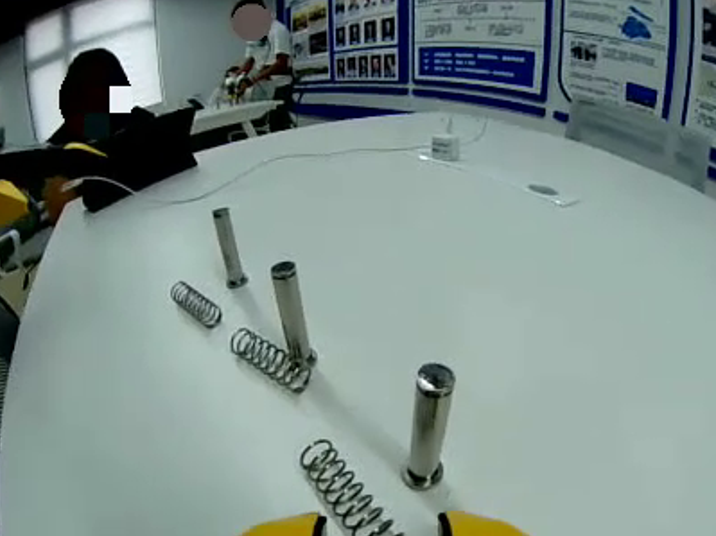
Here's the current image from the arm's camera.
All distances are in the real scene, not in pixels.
### Between the spot at (399, 497) and the spot at (515, 156), how far is it? Round it.
63 cm

### Along the viewing direction, how far away is the spot at (515, 156)? Round it.
61 cm

### Need the closer of the spot at (151, 253) and the spot at (399, 497) to the camera.
The spot at (399, 497)

### Please tell me the depth of the spot at (474, 447) as seen from the camera. Round it.
14 cm

### Quick one: the spot at (273, 38) or the spot at (663, 341), which is farther out from the camera?
The spot at (273, 38)

### what depth is the spot at (481, 58) at
Round it.
222 cm

